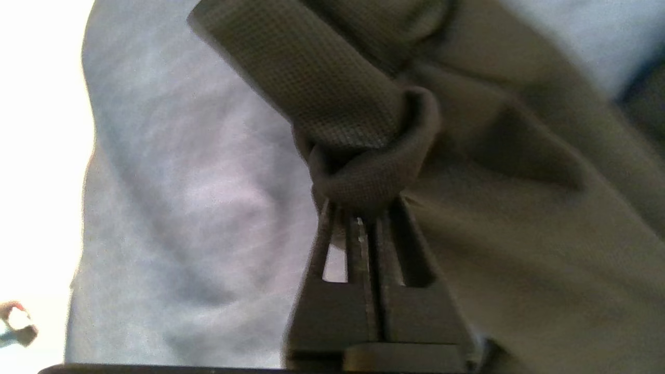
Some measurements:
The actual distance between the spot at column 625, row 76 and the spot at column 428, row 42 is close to 120 millimeters.
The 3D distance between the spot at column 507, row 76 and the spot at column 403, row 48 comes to 52 millimeters.
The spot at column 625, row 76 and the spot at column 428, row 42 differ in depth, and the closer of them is the spot at column 428, row 42.
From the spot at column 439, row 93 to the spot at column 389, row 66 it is 24 millimeters.
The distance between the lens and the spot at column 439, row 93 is 143 millimeters.
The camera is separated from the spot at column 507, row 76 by 150 millimeters.
